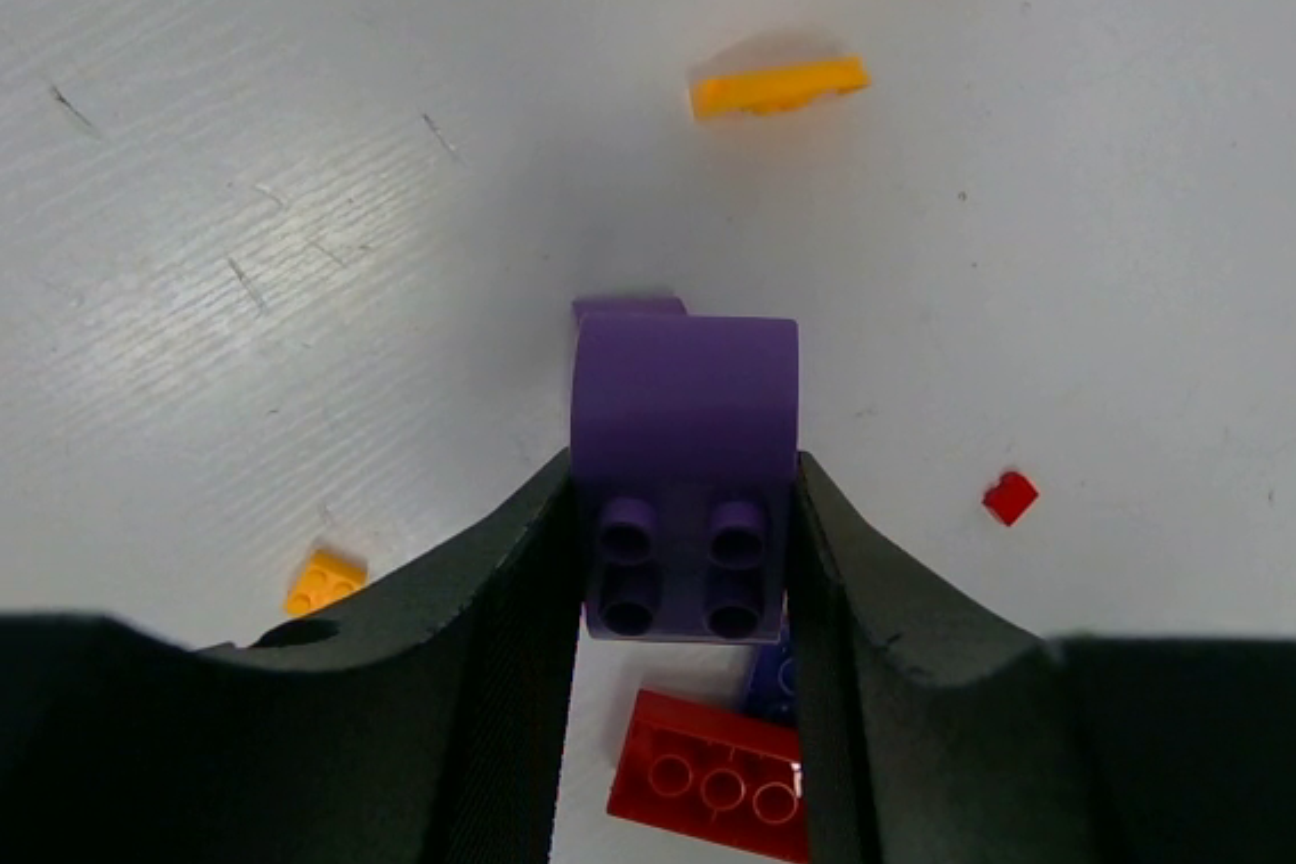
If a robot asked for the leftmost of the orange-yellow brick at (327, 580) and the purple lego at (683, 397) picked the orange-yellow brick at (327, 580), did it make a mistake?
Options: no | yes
no
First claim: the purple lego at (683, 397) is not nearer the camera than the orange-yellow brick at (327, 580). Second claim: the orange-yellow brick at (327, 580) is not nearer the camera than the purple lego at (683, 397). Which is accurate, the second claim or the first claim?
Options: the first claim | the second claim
the second claim
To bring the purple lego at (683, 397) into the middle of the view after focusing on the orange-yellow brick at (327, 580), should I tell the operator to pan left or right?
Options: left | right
right
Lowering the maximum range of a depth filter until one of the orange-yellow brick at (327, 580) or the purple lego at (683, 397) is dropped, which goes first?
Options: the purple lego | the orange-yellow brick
the orange-yellow brick
